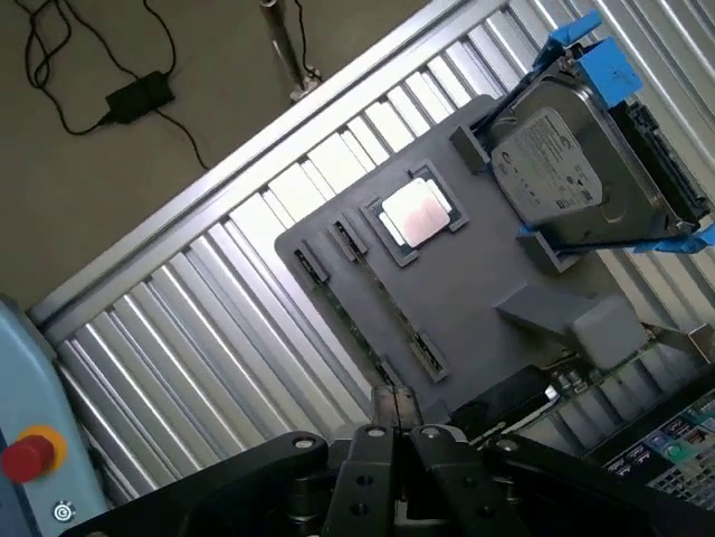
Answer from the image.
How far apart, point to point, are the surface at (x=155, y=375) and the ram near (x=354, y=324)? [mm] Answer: Roughly 171 mm.
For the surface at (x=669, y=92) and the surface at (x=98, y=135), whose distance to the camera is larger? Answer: The surface at (x=98, y=135).
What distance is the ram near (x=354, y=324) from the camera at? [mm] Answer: Roughly 348 mm.
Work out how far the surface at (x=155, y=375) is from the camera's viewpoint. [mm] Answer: Roughly 362 mm.
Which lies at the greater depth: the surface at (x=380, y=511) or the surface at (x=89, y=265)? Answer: The surface at (x=89, y=265).
